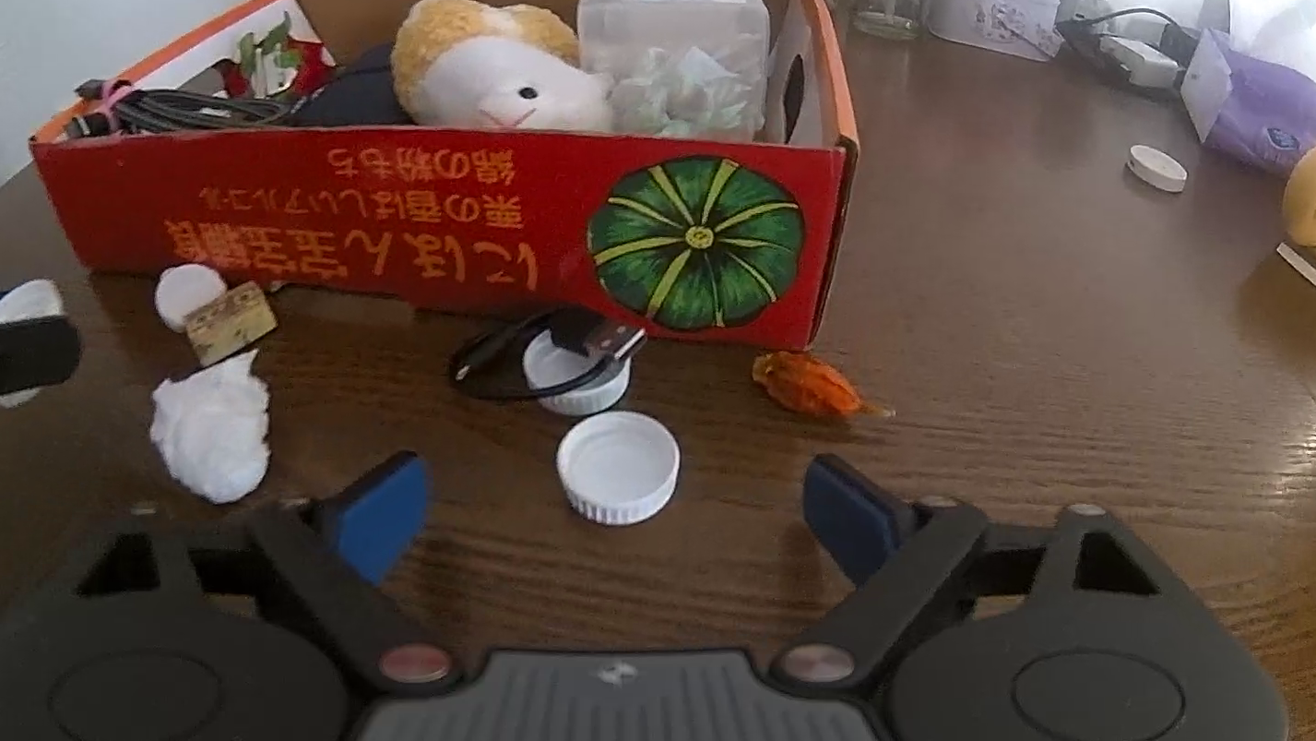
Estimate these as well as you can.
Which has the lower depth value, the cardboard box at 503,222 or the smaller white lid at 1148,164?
Going with the cardboard box.
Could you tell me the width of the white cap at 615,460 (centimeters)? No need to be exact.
Maybe 3 centimetres.
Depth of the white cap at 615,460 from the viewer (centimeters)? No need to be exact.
Close to 17 centimetres.
